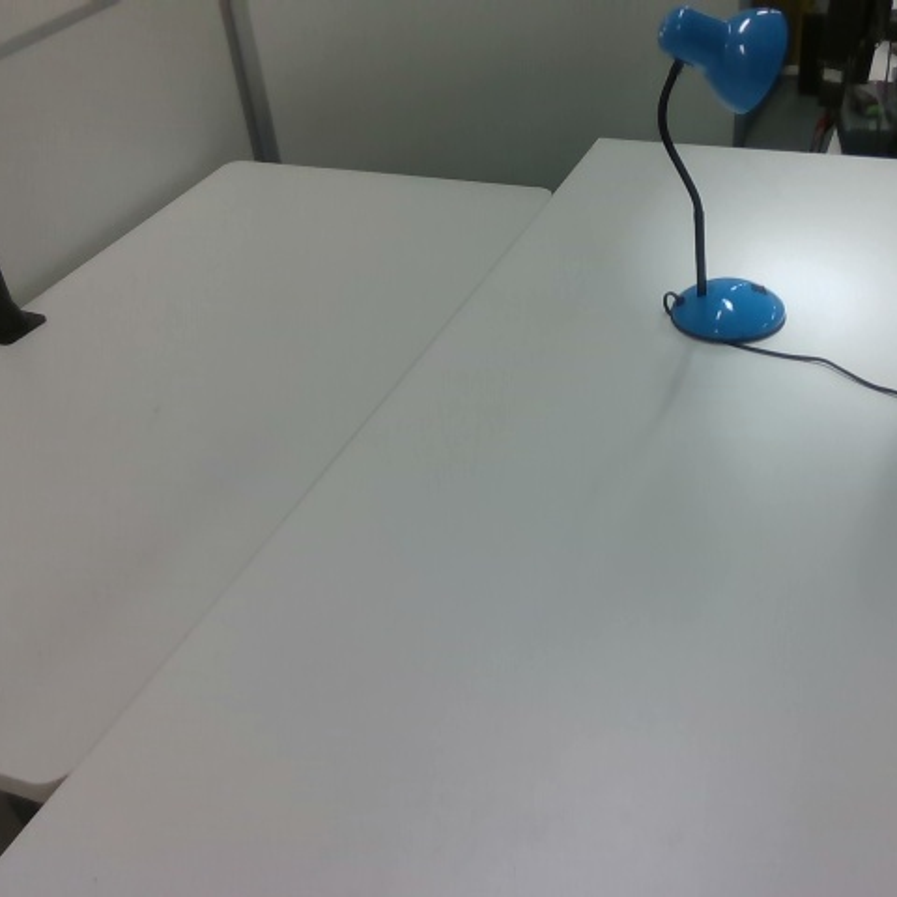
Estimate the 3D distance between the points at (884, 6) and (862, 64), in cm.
7.3
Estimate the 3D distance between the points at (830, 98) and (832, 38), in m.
0.052
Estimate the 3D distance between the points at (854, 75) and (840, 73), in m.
0.104
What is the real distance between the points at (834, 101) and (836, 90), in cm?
1.0
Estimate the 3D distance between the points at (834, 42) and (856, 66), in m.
0.098
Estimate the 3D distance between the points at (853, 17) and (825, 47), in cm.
3.3
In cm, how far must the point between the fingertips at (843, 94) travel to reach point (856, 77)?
4.4
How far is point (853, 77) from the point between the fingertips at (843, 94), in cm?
4.4
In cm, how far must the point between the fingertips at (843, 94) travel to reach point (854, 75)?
4.4
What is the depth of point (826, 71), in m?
1.030
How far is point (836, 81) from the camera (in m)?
1.030
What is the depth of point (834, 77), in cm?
103.6
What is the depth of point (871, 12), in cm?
101.8
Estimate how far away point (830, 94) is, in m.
1.041
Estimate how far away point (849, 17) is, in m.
0.986
